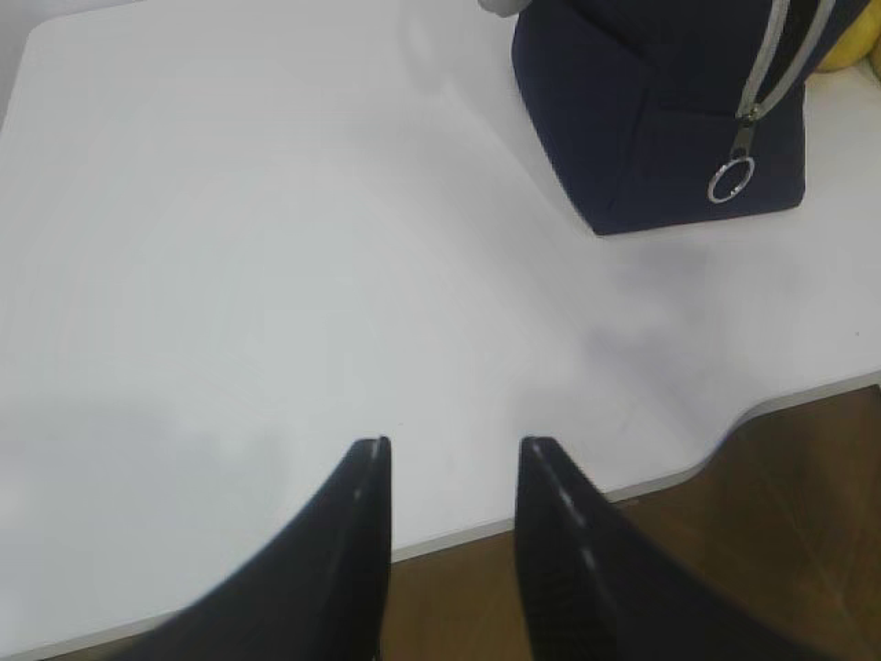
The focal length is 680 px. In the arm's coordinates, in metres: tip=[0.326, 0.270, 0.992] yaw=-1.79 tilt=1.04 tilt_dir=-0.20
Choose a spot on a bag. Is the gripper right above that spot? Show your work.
Bag: pixel (647, 112)
Where the gripper would land: below the picture
Gap right in the picture ≈ 0.106 m
Gap up in the picture ≈ 0.269 m
Picture right, in the arm's axes = (cos(yaw), sin(yaw)) = (cos(-1.79), sin(-1.79)) = (-0.217, -0.976)
Picture up, in the arm's axes = (-sin(yaw), cos(yaw)) = (0.976, -0.217)
Move = gap right * picture right + gap up * picture up = 0.106 * (-0.217, -0.976) + 0.269 * (0.976, -0.217) = (0.240, -0.162) m
New position = tip + move = (0.326, 0.270) + (0.240, -0.162) = (0.566, 0.108) m
Distance to move = sqrt(0.240^2 + (-0.162)^2) = 0.290 m
Lined up (within 0.02 m)? 0.290 >= 0.02, so no
